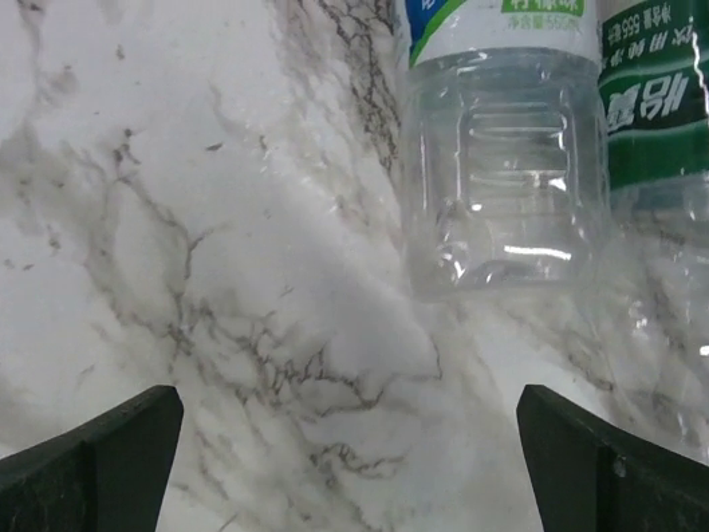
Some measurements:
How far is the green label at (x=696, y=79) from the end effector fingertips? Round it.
approx. 14 cm
